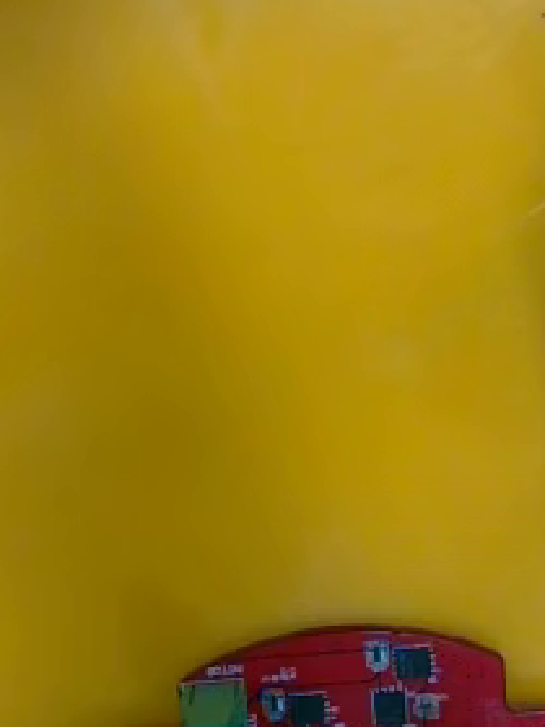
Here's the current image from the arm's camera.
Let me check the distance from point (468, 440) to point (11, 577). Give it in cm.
I get 7.6 cm.

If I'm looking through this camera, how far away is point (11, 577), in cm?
Estimated at 16.4 cm.

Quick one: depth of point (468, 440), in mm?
Point (468, 440) sits about 155 mm away.

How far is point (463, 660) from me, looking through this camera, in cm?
That's 16.6 cm.

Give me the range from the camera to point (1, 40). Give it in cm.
13.9 cm.

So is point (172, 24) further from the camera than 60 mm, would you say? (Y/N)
Y

